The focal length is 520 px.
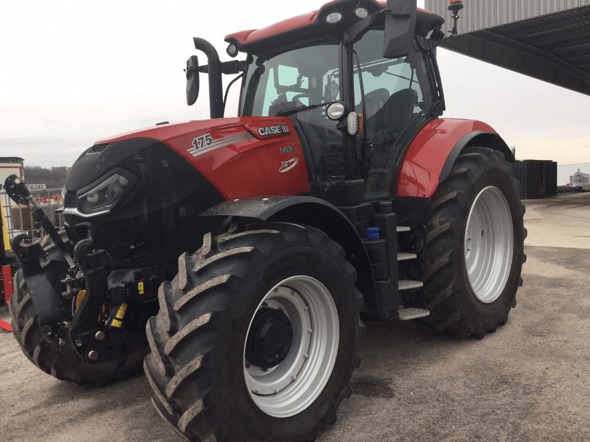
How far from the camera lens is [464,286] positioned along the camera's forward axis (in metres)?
3.88

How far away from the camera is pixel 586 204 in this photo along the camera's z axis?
55.3ft

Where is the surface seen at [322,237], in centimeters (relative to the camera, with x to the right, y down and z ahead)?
(15, 9, 279)

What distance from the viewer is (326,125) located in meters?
3.57

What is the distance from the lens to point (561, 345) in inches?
158

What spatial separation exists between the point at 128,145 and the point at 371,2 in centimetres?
182

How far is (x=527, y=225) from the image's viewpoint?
12242 mm

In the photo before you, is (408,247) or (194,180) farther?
(408,247)

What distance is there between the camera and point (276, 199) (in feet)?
8.85

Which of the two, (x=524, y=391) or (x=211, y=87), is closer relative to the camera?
(x=524, y=391)

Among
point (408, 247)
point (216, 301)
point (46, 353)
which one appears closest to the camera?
point (216, 301)

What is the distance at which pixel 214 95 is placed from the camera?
13.5ft

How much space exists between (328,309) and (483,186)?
2.00 m

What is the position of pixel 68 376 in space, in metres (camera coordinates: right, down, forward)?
(-1.48, 1.02, 3.41)

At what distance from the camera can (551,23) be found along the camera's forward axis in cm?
1528

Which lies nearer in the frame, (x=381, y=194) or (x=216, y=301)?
(x=216, y=301)

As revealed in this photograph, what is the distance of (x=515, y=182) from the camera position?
4.64 m

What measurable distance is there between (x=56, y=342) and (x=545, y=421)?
106 inches

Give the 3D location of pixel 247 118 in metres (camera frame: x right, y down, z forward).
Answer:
(-0.30, -0.64, 3.26)

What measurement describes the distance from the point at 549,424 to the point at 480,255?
1.96 meters

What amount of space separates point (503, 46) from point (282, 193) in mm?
16653

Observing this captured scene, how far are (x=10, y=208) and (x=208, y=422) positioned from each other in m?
6.45

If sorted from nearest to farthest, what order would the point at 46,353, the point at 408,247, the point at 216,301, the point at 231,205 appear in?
the point at 216,301 < the point at 231,205 < the point at 46,353 < the point at 408,247
